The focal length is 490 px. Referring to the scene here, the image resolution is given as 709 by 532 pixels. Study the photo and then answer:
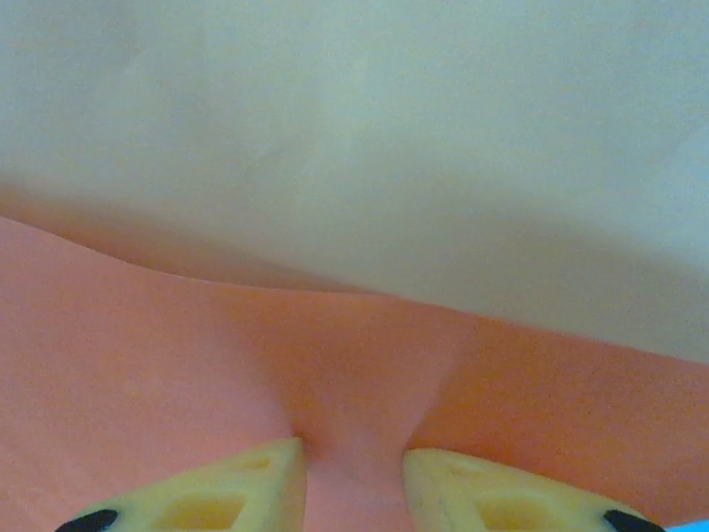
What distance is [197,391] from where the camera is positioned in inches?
3.68

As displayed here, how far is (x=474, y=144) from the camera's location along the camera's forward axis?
0.208 feet

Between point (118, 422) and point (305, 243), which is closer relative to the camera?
point (305, 243)

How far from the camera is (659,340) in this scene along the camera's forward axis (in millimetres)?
70

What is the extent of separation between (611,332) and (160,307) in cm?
7.4

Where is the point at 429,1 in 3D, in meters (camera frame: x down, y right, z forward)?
(-0.031, 0.009, 0.057)

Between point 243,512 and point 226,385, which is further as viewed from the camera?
point 226,385

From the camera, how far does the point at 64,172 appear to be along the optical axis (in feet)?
0.258

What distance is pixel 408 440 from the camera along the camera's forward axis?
0.285ft

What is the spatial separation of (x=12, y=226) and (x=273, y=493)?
0.065 metres

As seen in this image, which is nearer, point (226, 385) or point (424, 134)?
point (424, 134)

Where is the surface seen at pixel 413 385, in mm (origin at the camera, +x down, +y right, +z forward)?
(20, 10, 81)

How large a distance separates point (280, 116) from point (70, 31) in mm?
32

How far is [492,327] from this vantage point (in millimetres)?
73

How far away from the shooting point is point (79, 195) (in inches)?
3.16

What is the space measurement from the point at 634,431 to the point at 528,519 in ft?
0.074

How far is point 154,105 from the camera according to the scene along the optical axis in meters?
0.071

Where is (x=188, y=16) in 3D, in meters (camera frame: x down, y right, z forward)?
(-0.033, -0.022, 0.064)

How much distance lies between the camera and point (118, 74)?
0.070 m

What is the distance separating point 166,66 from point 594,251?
6.4 centimetres

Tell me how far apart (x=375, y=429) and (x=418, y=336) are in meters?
0.023
